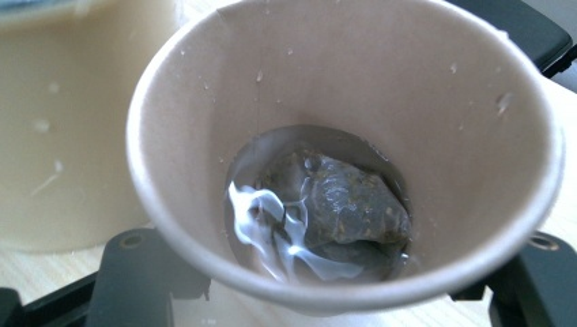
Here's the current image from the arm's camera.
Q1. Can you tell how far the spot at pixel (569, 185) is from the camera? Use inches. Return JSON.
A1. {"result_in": 8.6}

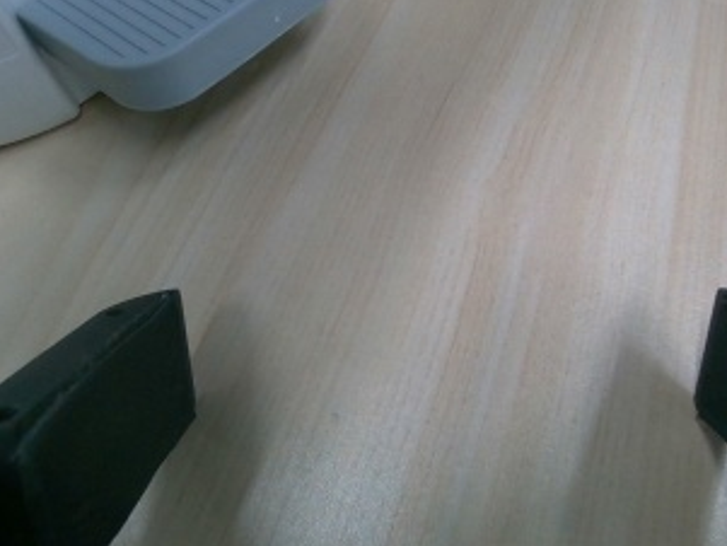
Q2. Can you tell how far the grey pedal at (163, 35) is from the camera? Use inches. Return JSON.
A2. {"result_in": 3.8}

